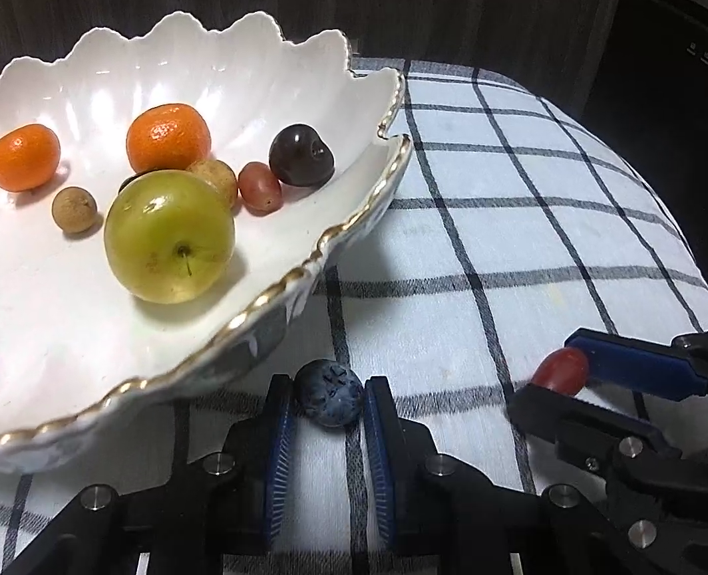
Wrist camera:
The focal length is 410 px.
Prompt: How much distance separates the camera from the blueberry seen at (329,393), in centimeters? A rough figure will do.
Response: Looks like 12cm.

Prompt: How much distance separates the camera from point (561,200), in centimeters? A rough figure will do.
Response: Looks like 22cm.

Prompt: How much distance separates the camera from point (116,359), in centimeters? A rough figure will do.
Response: Looks like 13cm.

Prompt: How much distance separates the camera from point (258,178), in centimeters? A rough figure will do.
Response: Looks like 17cm.

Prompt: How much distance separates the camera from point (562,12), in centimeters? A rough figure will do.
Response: Looks like 48cm.

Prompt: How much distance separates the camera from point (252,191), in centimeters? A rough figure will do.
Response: Looks like 17cm.

